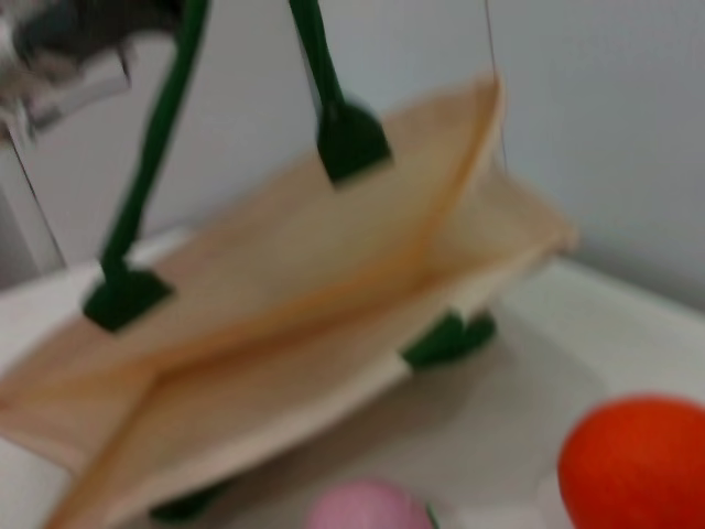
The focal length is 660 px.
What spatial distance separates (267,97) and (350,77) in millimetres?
132

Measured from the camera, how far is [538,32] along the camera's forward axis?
1.784 feet

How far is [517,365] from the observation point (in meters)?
0.432

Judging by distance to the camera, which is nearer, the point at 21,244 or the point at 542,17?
the point at 542,17

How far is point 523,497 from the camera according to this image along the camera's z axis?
33.9 cm

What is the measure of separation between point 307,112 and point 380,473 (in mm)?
656

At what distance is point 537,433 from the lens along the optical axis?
1.220 feet

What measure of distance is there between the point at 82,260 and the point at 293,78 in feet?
1.225

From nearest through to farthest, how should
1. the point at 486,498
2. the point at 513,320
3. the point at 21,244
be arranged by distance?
the point at 486,498 → the point at 513,320 → the point at 21,244

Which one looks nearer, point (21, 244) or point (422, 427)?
point (422, 427)

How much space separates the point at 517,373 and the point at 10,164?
68.6cm

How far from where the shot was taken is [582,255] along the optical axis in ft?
1.956

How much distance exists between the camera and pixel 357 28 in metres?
0.791

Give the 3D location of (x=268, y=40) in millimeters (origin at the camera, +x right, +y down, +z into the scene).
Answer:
(-121, -298, 885)

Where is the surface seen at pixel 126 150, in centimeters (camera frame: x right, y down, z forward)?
(-30.0, -14.9, 86.3)

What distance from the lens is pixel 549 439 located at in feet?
1.201

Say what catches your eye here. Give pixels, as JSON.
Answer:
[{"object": "handbag", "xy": [297, 332]}, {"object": "pink ball", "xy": [368, 509]}]

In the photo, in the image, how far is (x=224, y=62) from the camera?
87.1 cm
